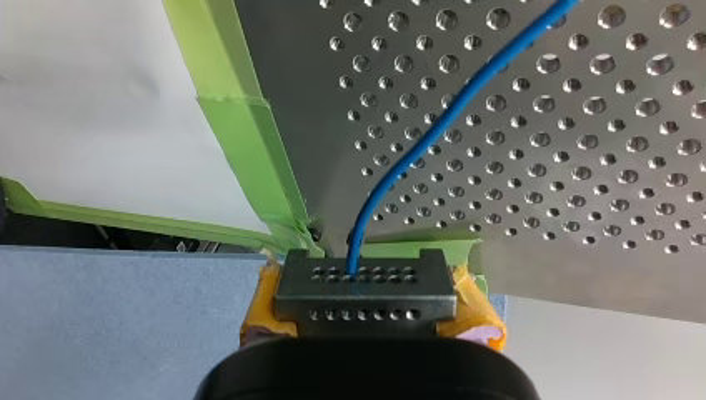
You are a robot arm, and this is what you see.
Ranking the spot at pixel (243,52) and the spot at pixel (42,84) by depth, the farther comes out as the spot at pixel (42,84).
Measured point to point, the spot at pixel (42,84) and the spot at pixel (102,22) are 9.2 cm apart.
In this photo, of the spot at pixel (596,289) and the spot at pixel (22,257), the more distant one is the spot at pixel (22,257).
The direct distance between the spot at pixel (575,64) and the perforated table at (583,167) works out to 6.1 cm.
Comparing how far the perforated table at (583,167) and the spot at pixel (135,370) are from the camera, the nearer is the perforated table at (583,167).
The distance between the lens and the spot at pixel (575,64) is 20.5 cm.
